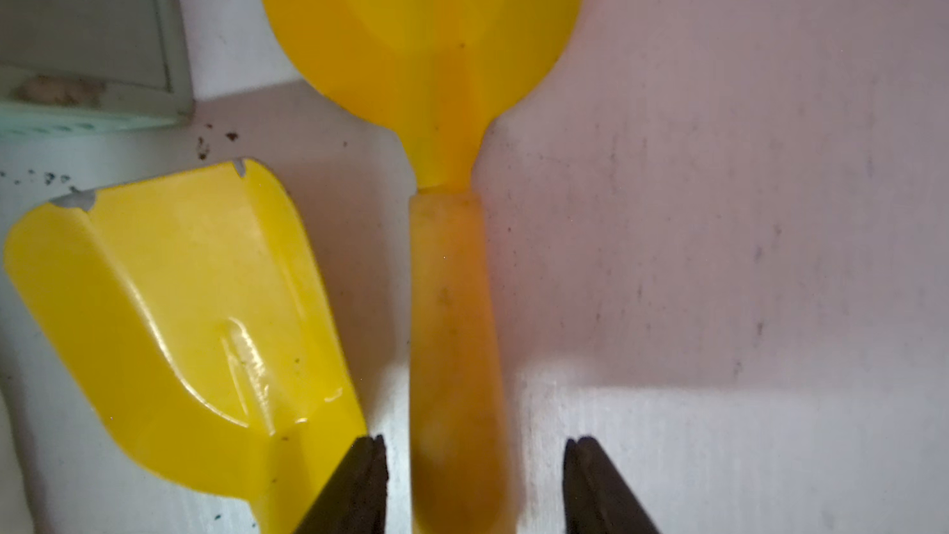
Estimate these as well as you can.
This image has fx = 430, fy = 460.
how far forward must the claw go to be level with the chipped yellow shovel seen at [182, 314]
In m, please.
~0.029 metres.
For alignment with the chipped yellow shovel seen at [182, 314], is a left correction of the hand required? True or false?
True.
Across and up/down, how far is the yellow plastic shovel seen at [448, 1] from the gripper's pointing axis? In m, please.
Left by 0.009 metres, then up by 0.085 metres.
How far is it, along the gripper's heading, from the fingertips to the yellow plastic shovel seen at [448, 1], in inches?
~1.7 inches.
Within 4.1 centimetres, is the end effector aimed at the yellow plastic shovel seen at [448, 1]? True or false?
False.
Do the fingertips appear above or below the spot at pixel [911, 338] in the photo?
Below.
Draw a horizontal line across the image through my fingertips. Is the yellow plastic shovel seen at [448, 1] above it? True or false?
True.
